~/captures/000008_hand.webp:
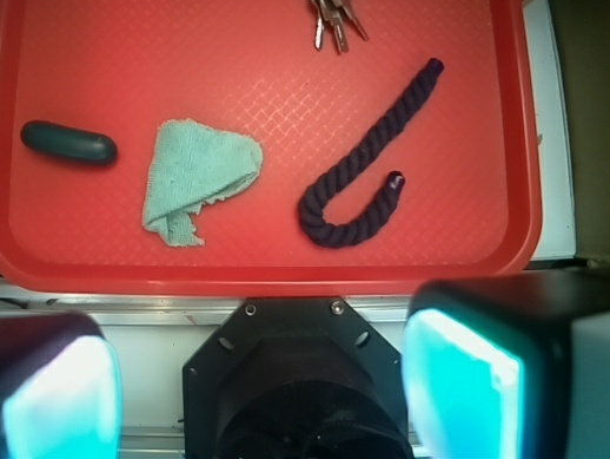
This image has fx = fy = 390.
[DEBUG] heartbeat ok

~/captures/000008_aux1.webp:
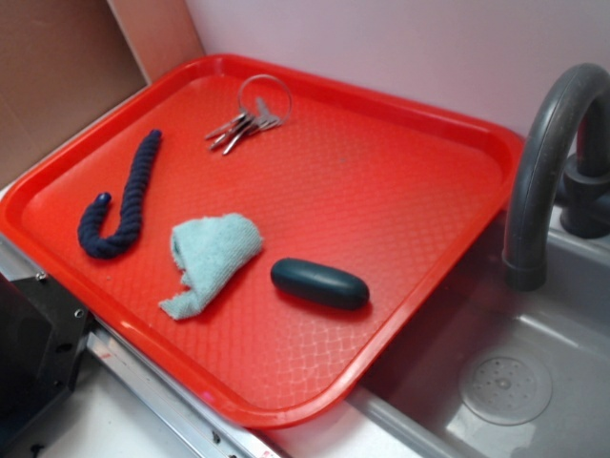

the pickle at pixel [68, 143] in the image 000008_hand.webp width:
0.02 metres
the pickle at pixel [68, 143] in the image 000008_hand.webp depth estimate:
0.27 metres
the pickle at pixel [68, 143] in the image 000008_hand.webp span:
0.07 metres
